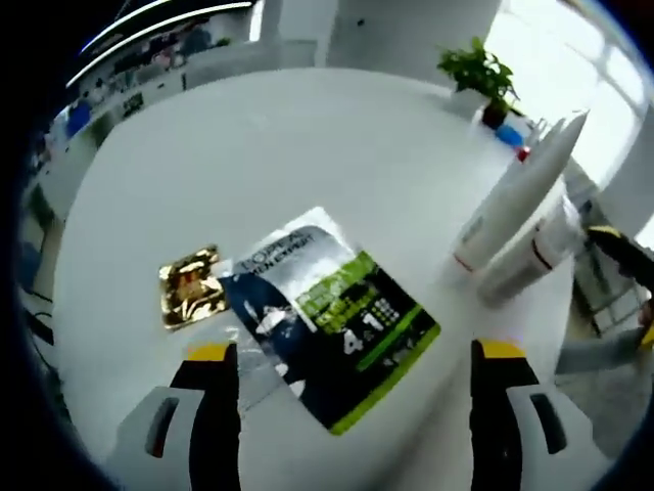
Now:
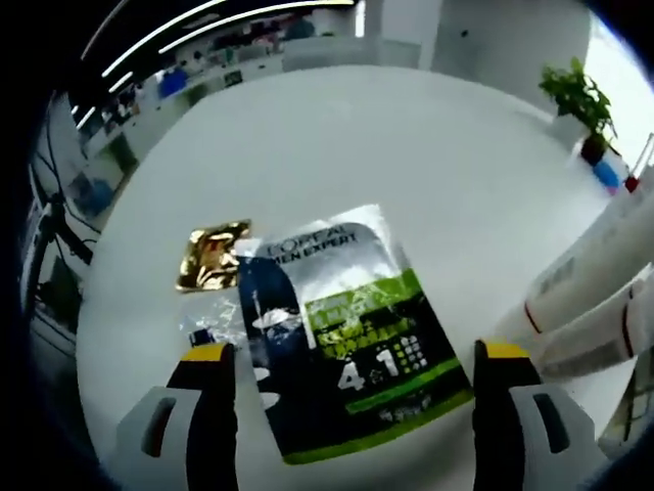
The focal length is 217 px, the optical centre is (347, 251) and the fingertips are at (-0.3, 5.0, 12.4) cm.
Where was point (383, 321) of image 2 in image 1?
[357, 294]
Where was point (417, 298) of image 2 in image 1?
[374, 270]
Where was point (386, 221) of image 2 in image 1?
[333, 219]
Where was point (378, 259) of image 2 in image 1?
[336, 249]
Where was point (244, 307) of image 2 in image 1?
[243, 321]
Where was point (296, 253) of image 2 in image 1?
[269, 262]
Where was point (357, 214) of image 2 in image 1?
[307, 218]
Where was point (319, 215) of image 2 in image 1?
[272, 225]
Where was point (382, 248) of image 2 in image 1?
[336, 240]
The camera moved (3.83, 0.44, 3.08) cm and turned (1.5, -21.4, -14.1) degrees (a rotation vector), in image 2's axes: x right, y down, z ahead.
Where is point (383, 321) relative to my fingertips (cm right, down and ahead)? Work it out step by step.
Same point in image 1: (357, 294)
Lens distortion: small
Corrected for the turn = (357, 294) rotated by (-1.5, 21.4, 14.1) degrees = (430, 316)
Shift in x = 430 - 383 = 47 px
Pixels from centre = 430 - 347 = 83 px
Depth = (focal length × move right - pixels from centre × move ahead) / shift = (217 × 3.83 - 83 × 3.08) / 47 = (831.11 - 255.64) / 47 = 575.47 / 47 = 12.2 cm
Right of the camera ≈ 2.1 cm
Down from the camera ≈ 4.1 cm
From the fingertips = (right, down, depth) - fingertips = (2.1, 4.1, 12.2) - (-0.3, 5.0, 12.4) = (2.4, -0.9, -0.2) cm
Between the fingers? maybe
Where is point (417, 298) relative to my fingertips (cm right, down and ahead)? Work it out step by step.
Same point in image 1: (374, 270)
Lens distortion: too large to triangulate
Depth ≈ 13.6 cm
Right of the camera ≈ 4.6 cm
Down from the camera ≈ 3.1 cm
From the fingertips = (right, down, depth) - fingertips = (4.6, 3.1, 13.6) - (-0.3, 5.0, 12.4) = (4.9, -1.9, 1.2) cm
Between the fingers? no
